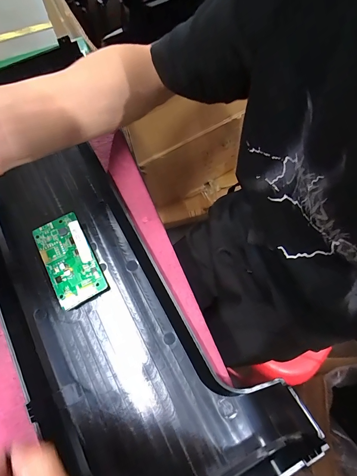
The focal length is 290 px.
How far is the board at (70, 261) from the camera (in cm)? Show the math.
Endpoints: (49, 222), (87, 301)
Real span ≈ 9.0 cm
Span in the image = √((87 - 49)² + (301 - 222)²) = 88 px
Depth = focal length × real span / span in the image = 290 × 9.0 / 88 = 29.7 cm
